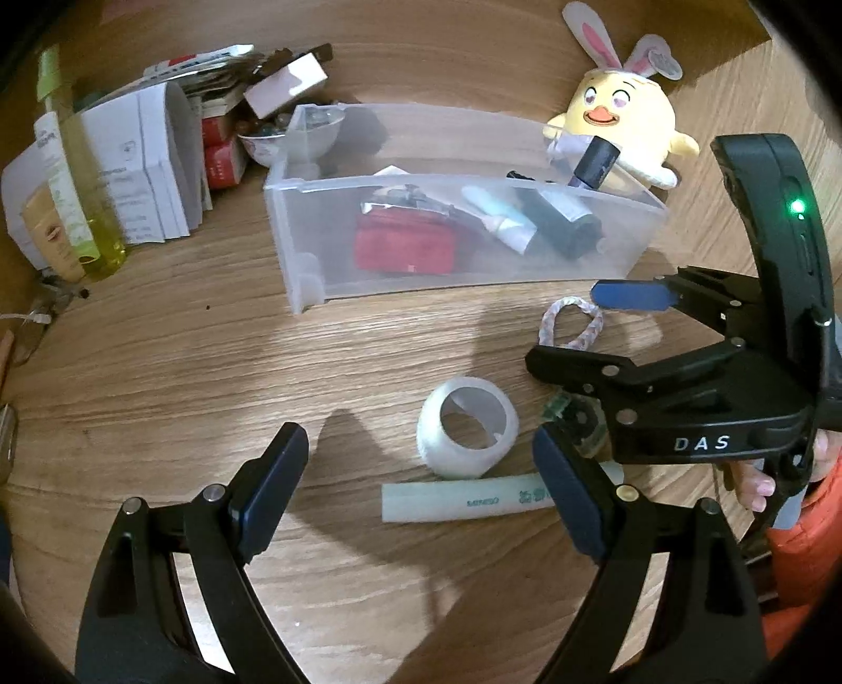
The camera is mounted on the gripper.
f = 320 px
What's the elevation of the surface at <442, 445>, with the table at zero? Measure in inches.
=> 0.9 inches
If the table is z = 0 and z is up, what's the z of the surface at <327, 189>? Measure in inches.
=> 2.9 inches
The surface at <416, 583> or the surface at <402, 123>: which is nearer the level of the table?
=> the surface at <416, 583>
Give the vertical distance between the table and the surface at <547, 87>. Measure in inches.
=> 4.3 inches
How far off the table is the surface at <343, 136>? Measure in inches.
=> 1.9 inches
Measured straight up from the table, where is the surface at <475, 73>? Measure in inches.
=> 4.1 inches
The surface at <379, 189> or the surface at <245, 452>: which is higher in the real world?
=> the surface at <379, 189>
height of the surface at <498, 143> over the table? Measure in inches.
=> 1.8 inches
